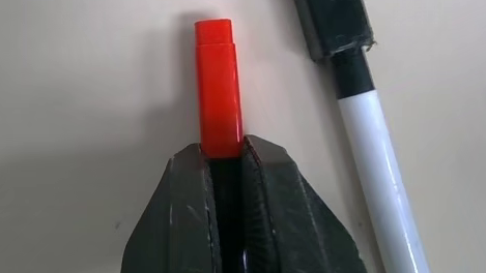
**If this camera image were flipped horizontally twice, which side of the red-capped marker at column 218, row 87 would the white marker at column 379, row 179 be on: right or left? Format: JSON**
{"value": "right"}

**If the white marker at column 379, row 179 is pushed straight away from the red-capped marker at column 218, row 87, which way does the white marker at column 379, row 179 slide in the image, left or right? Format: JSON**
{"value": "right"}

